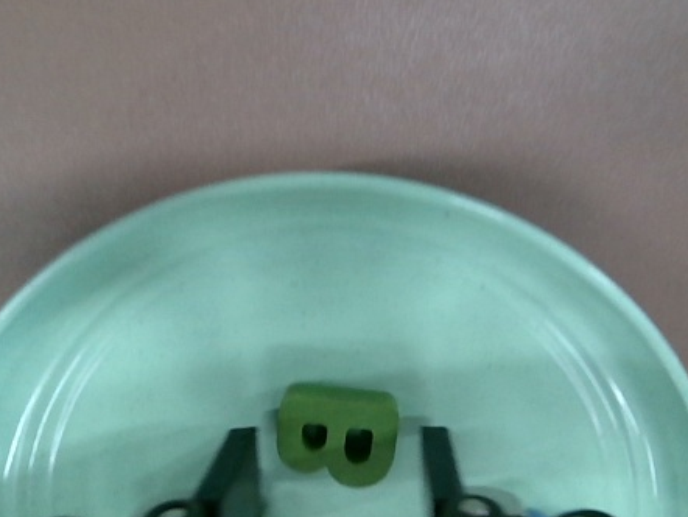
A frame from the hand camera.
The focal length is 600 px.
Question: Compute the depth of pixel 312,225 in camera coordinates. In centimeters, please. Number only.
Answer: 15.1

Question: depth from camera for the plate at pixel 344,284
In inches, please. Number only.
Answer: 6.2

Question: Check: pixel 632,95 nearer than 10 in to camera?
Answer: Yes

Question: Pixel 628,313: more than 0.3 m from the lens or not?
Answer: No

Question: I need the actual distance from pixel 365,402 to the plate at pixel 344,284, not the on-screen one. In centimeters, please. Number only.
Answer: 3.1

